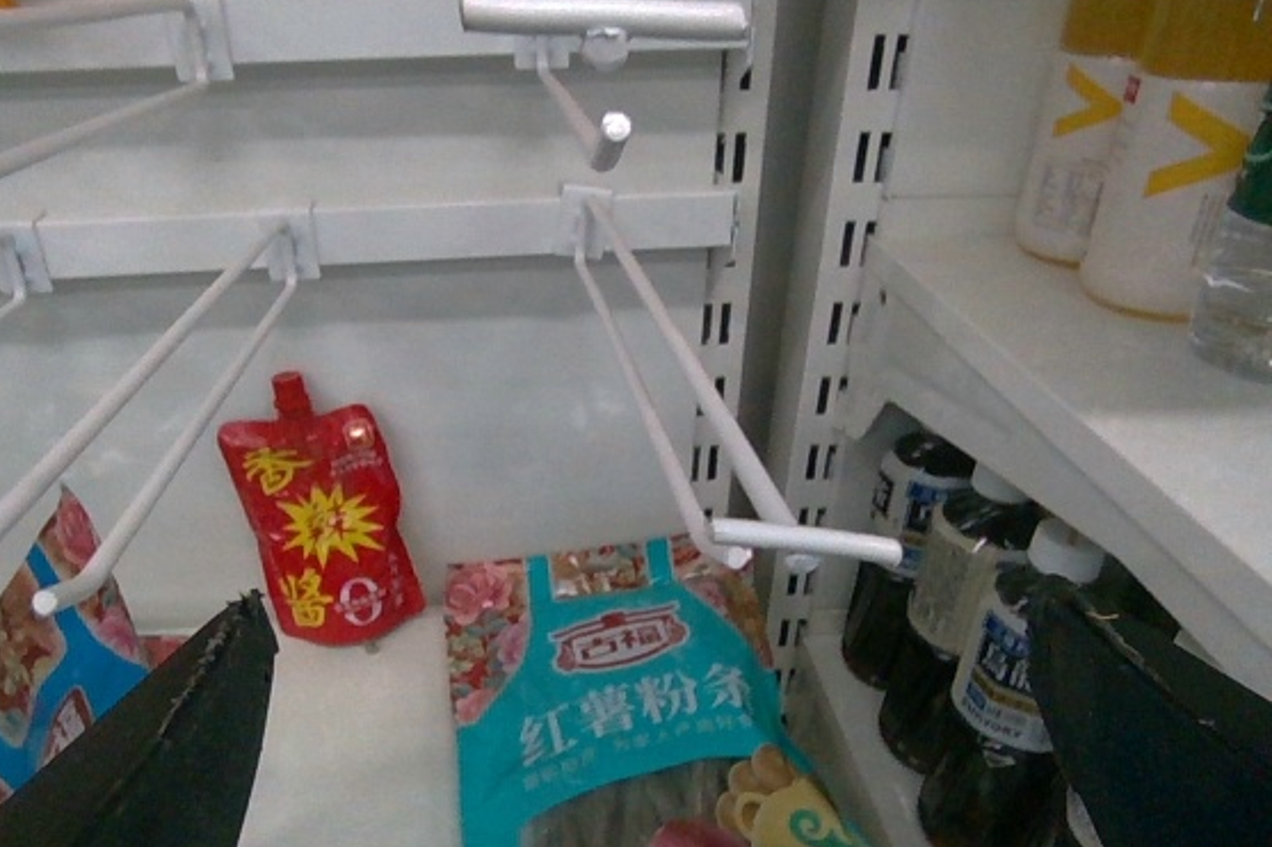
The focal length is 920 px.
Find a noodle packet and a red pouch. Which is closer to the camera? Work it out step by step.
Noodle packet: pixel (645, 813), depth ~ 41.5 cm
Red pouch: pixel (316, 478), depth ~ 53.1 cm
Depths: 41.5 < 53.1
Closer to the camera: noodle packet
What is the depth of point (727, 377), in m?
0.567
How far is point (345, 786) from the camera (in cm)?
48.2
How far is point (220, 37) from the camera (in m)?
0.392
